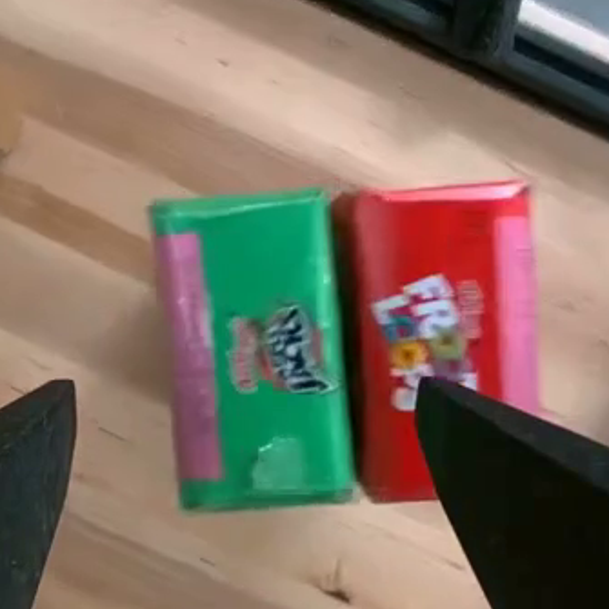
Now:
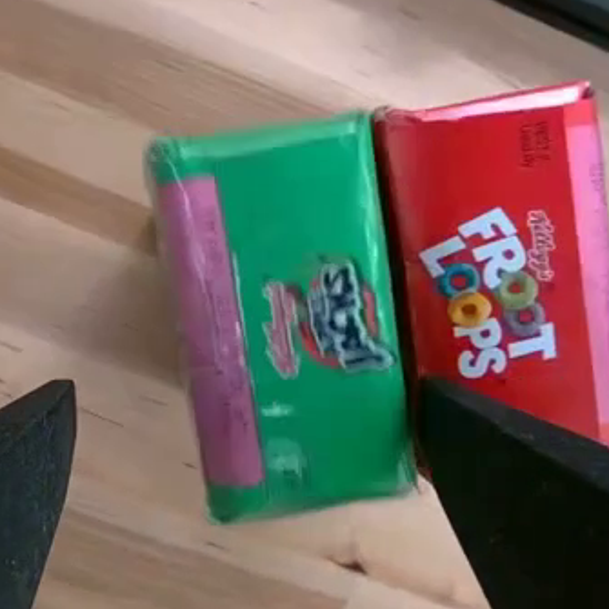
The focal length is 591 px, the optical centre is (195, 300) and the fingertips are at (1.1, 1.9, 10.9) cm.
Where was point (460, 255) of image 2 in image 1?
[403, 309]
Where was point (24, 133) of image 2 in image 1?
[66, 181]
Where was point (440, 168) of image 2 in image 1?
[393, 239]
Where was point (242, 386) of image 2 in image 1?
[208, 398]
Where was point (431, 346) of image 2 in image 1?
[376, 380]
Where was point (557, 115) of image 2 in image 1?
[491, 206]
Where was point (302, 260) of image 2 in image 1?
[264, 303]
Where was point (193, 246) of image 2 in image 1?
[177, 285]
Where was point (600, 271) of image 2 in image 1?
[520, 335]
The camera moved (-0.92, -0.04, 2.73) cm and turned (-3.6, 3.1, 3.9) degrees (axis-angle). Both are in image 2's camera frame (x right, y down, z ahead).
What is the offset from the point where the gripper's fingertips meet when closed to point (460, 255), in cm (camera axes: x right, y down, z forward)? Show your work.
Match in image 1: (403, 309)
Lens distortion: small
Without the rotation = (403, 309) rotated by (3.6, -3.1, -3.9) degrees = (367, 259)
Disparity in x = 367 - 460 = -93 px
Pixels from centre = 367 - 195 = 172 px
Depth = (focal length * move right - pixels from centre * move ahead) / disparity = (591 * (-0.92) - 172 * 2.73) / (-93) = (-543.72 - 469.56) / (-93) = -1013.28 / (-93) = 10.9 cm
Right of the camera = (x - centre x) * depth / focal length = (460 - 195) * 10.9 / 591 = 4.9 cm
Down from the camera = (y - centre y) * depth / focal length = (255 - 300) * 10.9 / 591 = -0.8 cm
From the fingertips = (right, down, depth) - fingertips = (4.9, -0.8, 10.9) - (1.1, 1.9, 10.9) = (3.8, -2.7, 0.0) cm
Between the fingers? no
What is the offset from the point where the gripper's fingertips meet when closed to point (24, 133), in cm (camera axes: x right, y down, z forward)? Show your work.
Match in image 1: (66, 181)
Lens distortion: small
Without the rotation = (66, 181) rotated by (3.6, -3.1, -3.9) degrees = (21, 150)
Disparity in y = 150 - 133 = 17 px
Pixels from centre = 150 - 300 = -150 px
Depth = (focal length * move down - pixels from centre * move ahead) / disparity = (591 * (-0.04) - (-150) * 2.73) / 17 = (-23.64 - (-409.5)) / 17 = 385.86 / 17 = 22.7 cm
Right of the camera = (x - centre x) * depth / focal length = (24 - 195) * 22.7 / 591 = -6.6 cm
Down from the camera = (y - centre y) * depth / focal length = (133 - 300) * 22.7 / 591 = -6.4 cm
From the fingertips = (right, down, depth) - fingertips = (-6.6, -6.4, 22.7) - (1.1, 1.9, 10.9) = (-7.7, -8.3, 11.8) cm
Between the fingers? no
